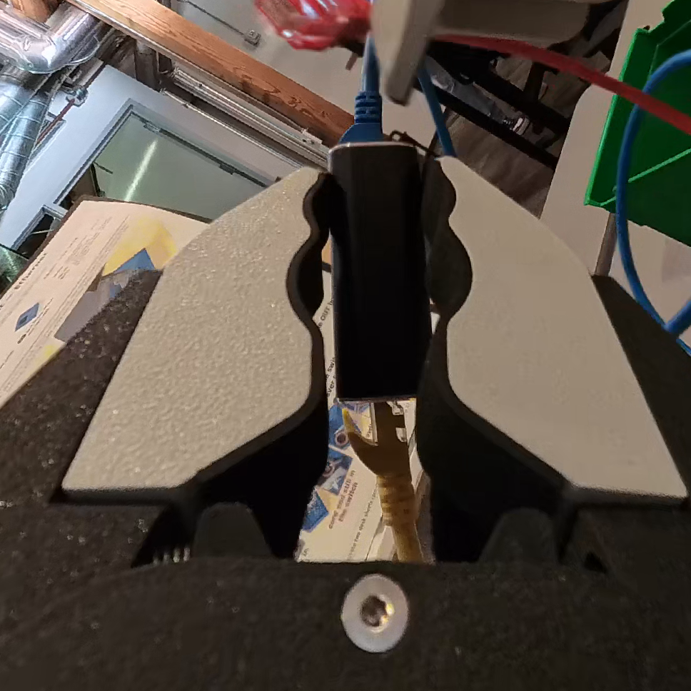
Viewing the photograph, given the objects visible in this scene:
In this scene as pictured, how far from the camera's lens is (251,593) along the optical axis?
2.27 inches

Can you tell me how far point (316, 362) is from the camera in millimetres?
81

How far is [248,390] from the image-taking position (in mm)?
78

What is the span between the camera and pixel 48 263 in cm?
57.8

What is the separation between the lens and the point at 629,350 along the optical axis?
0.263ft

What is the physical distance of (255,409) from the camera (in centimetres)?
7.6

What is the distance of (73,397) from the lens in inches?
3.07
